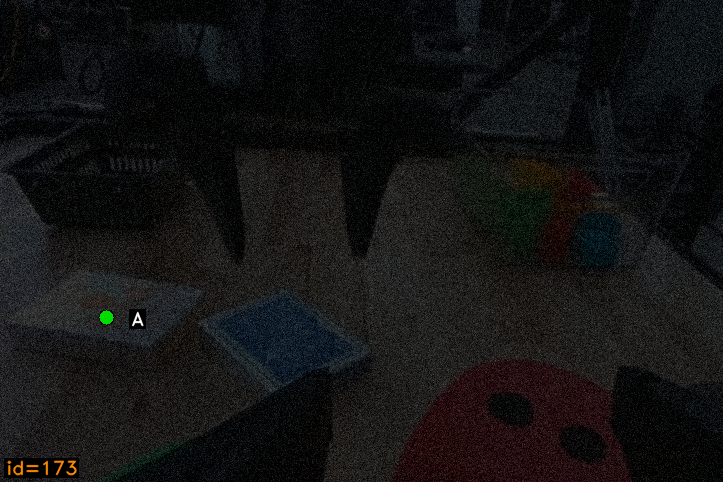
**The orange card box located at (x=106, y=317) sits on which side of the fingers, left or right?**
left

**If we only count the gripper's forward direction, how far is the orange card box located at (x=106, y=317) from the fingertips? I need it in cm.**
19.6 cm

